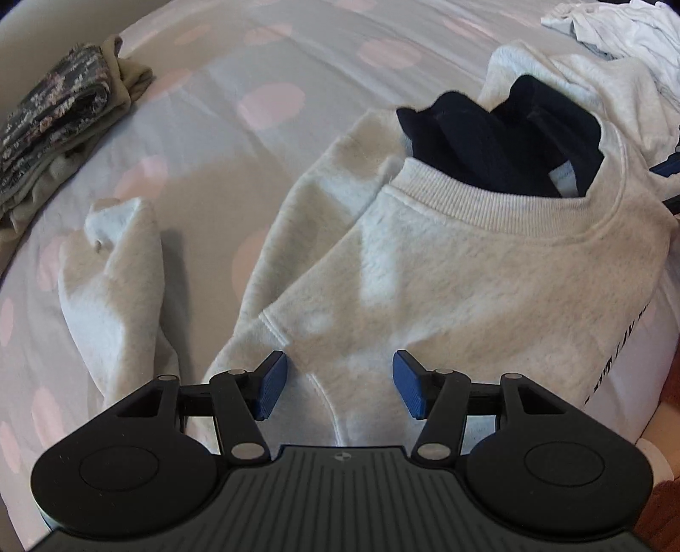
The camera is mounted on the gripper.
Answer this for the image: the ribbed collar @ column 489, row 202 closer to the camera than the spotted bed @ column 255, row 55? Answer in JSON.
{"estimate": true}

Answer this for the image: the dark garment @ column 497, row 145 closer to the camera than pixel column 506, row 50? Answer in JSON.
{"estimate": true}

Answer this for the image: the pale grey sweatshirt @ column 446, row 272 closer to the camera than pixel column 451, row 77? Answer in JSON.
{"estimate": true}

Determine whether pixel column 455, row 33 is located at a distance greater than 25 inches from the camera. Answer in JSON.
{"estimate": false}

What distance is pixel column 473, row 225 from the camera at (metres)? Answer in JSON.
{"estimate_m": 0.138}

